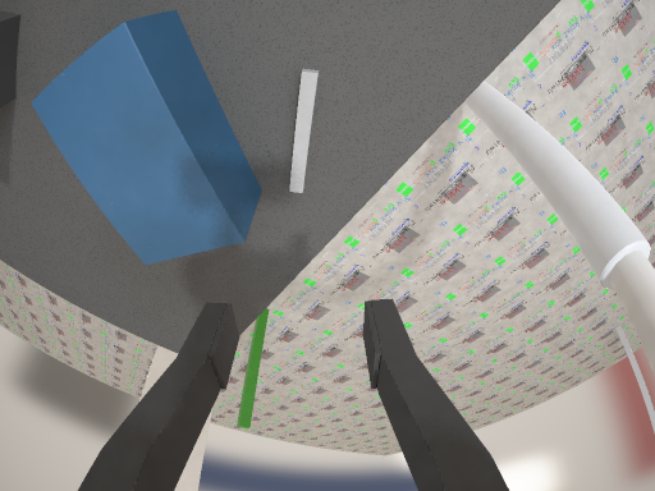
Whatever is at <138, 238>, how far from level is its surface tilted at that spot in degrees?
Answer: ~0°
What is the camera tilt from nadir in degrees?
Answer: ~44°
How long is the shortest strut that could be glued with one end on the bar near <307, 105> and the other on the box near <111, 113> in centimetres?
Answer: ~2.5 cm
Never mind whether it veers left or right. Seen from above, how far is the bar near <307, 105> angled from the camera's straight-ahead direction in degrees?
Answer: ~6°
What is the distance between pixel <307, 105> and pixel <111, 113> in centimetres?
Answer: ~13.1 cm
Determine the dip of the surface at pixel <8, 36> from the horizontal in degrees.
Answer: ~90°
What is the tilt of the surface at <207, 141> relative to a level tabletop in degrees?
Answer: ~90°
